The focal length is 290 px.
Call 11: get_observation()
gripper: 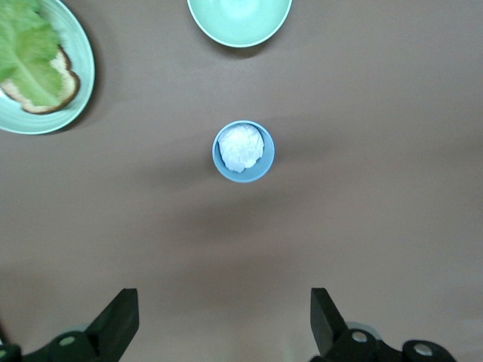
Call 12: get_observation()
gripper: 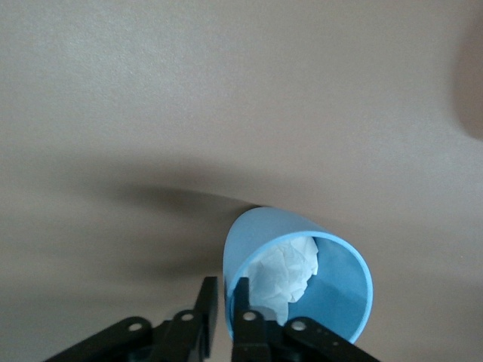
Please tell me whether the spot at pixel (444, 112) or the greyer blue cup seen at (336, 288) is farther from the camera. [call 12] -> spot at pixel (444, 112)
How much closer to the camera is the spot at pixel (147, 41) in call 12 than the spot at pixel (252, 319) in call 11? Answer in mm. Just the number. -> 366
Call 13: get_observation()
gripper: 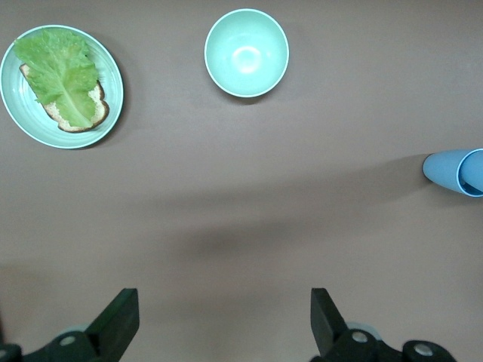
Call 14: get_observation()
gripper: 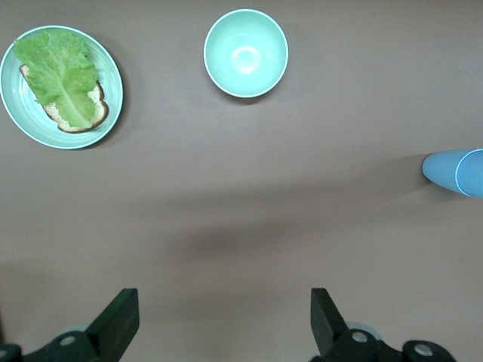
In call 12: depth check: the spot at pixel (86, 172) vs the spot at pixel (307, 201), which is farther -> spot at pixel (307, 201)
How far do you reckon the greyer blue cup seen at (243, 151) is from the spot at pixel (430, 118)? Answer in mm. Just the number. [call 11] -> 319
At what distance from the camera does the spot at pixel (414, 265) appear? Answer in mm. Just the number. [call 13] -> 597
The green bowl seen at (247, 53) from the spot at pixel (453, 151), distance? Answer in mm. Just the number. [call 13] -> 398
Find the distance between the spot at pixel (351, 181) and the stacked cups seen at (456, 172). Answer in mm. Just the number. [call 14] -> 167
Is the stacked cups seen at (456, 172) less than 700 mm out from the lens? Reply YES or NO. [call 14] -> YES
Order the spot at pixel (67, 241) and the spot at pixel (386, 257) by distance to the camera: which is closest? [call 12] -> spot at pixel (67, 241)
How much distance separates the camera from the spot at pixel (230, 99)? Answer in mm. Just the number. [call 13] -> 525
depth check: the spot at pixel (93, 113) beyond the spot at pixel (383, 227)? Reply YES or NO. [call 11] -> NO
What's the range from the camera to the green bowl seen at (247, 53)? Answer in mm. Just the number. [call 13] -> 504
